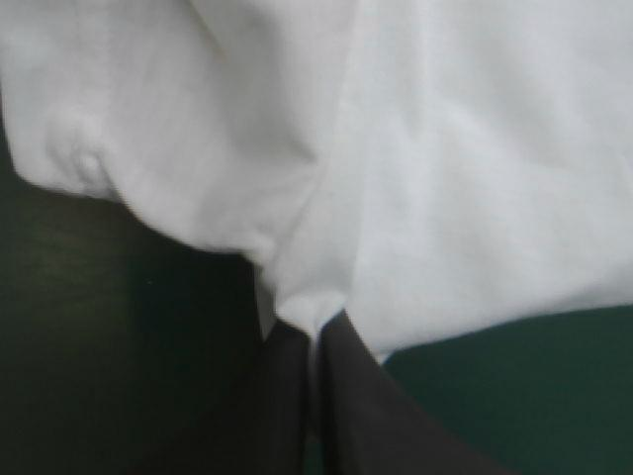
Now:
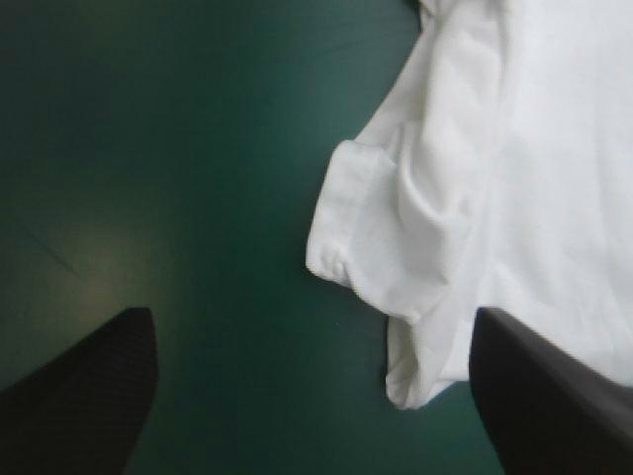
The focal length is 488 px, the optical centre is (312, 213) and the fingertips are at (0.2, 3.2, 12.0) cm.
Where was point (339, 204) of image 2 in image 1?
[52, 12]
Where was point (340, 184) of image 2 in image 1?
out of view
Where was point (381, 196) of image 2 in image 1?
out of view
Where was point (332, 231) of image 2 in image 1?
[59, 83]
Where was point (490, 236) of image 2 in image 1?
[419, 39]
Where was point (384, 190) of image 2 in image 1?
out of view
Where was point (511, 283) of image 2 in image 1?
[478, 139]
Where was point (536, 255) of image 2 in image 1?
[525, 68]
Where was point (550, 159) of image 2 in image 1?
out of view
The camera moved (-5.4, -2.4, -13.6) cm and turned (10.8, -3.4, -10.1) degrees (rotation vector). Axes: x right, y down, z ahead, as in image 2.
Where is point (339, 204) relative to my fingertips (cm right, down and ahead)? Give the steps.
Same point in image 1: (52, 12)
Lens distortion: small
With the camera's turn undone = (52, 12) rotated by (-10.8, 3.4, 10.1) degrees = (130, 81)
Shift in x = 130 − 339 = -209 px
Pixels from centre = 130 − 312 = -182 px
Depth = (focal length × move right − pixels from centre × move ahead) / shift = (488 × (-5.4) − (-182) × (-13.6)) / (-209) = (-2635.2 − 2475.2) / (-209) = -5110.4 / (-209) = 24.5 cm
Right of the camera = (x − centre x) × depth / focal length = (339 − 312) × 24.5 / 488 = 1.4 cm
Down from the camera = (y − centre y) × depth / focal length = (204 − 213) × 24.5 / 488 = -0.5 cm
Offset = (right, down, depth) − fingertips = (1.4, -0.5, 24.5) − (0.2, 3.2, 12.0) = (1.2, -3.7, 12.5) cm
Between the fingers? no
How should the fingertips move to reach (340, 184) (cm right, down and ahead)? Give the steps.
Same point in image 1: out of view, so can't triangulate
Depth ≈ 24.0 cm
Right of the camera = (x − centre x) × depth / focal length = (340 − 312) × 24.0 / 488 = 1.4 cm
Down from the camera = (y − centre y) × depth / focal length = (184 − 213) × 24.0 / 488 = -1.4 cm
Offset = (right, down, depth) − fingertips = (1.4, -1.4, 24.0) − (0.2, 3.2, 12.0) = (1.2, -4.6, 12.0) cm
Between the fingers? no
